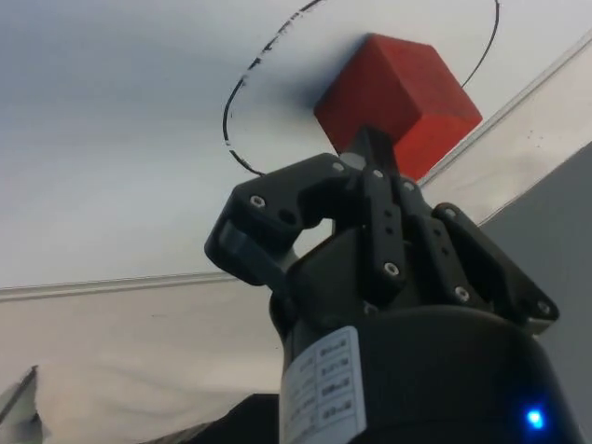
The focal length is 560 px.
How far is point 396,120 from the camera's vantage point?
10.18 inches

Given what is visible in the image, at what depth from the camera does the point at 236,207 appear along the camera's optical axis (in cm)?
15.0

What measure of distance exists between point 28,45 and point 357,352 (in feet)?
0.57

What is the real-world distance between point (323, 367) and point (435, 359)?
0.02 m

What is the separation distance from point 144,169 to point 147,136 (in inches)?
1.02

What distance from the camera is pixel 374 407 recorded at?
10.1 centimetres

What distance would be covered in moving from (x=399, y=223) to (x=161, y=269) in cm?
27.3

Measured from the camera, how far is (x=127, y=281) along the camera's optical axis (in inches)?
15.57

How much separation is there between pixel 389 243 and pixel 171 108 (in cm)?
16.0

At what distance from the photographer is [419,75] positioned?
0.28 meters

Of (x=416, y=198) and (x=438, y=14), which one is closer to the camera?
(x=416, y=198)

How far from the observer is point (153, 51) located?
0.779ft

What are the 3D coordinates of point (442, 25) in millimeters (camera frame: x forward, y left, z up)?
(306, -78, 104)

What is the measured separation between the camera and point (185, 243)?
1.269ft

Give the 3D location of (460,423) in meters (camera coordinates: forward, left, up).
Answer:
(0.097, -0.028, -0.035)

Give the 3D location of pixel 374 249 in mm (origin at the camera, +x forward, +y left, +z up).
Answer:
(142, -20, -7)

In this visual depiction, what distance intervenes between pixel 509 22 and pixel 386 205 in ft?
0.73

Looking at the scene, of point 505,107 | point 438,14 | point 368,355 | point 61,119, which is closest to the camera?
point 368,355

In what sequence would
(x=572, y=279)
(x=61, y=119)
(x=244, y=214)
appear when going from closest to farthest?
(x=244, y=214)
(x=61, y=119)
(x=572, y=279)

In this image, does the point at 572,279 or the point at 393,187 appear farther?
the point at 572,279

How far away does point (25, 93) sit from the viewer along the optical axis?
22.6 cm

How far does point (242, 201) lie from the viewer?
0.15 metres

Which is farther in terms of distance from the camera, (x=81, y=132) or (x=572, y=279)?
(x=572, y=279)
